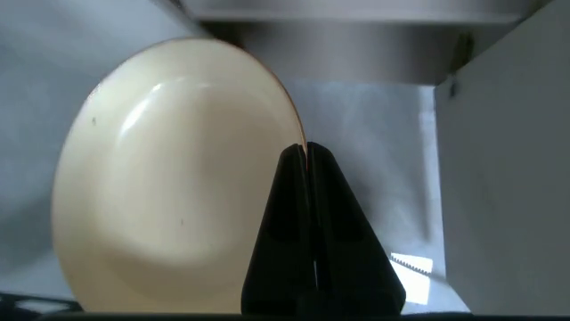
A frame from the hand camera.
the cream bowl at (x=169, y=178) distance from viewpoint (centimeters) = 18.2
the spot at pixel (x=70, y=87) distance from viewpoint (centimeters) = 69.5
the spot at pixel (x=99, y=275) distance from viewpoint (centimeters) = 16.2
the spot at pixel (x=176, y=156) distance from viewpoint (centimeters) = 18.2
